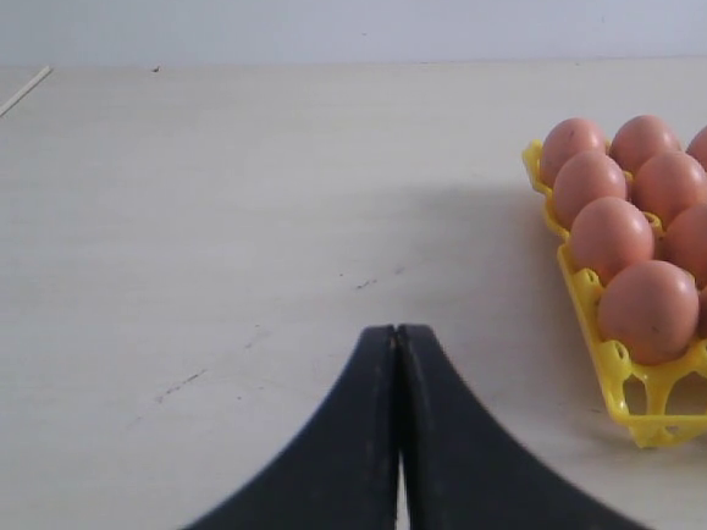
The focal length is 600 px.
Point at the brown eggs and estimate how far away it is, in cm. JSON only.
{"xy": [648, 308], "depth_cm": 27.1}
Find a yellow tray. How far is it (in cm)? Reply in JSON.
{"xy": [659, 410], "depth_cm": 27.1}
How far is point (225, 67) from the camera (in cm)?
66.3
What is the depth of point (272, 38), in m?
0.648
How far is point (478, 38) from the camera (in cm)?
65.3
